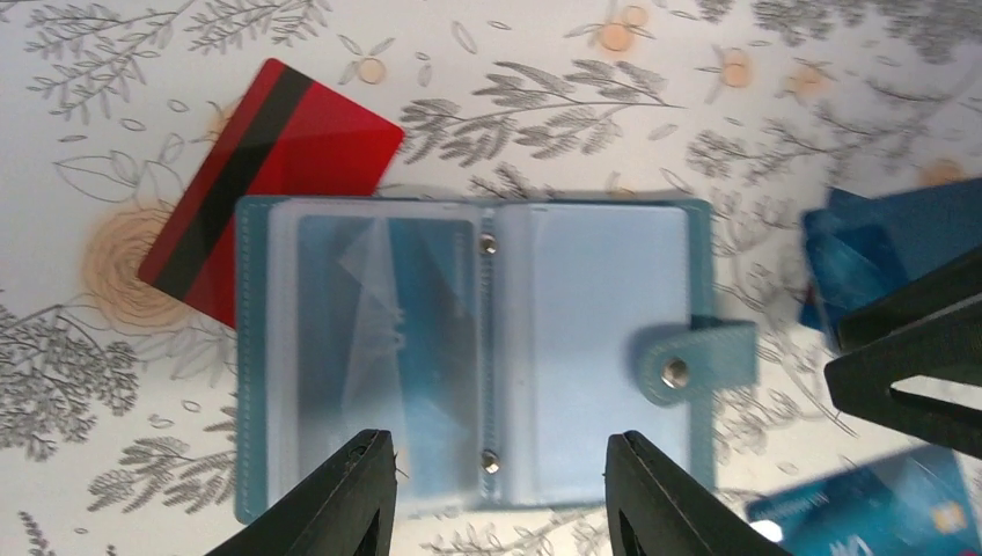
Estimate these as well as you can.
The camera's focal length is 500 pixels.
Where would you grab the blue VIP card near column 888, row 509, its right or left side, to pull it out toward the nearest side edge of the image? right
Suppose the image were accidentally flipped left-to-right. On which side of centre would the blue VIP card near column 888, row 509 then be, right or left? left
